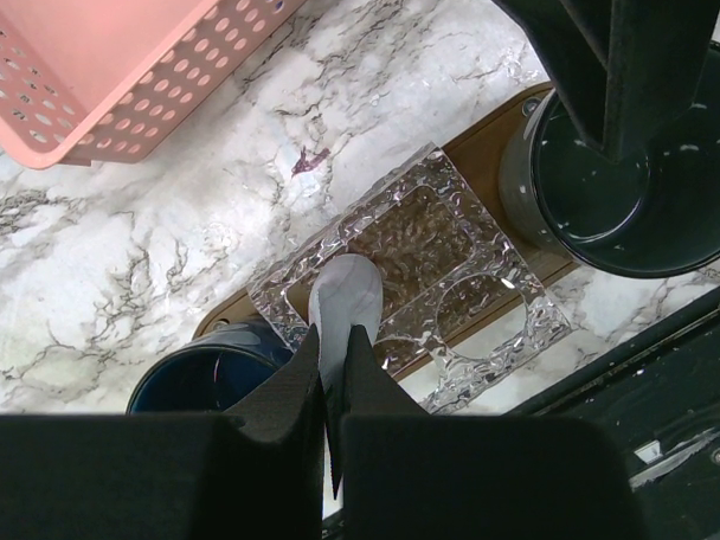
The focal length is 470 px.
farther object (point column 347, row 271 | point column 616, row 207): Point column 616, row 207
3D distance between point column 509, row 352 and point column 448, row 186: 0.074 meters
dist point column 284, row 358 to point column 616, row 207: 0.191 meters
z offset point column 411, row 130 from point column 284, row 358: 0.082 meters
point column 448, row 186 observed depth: 0.186 meters
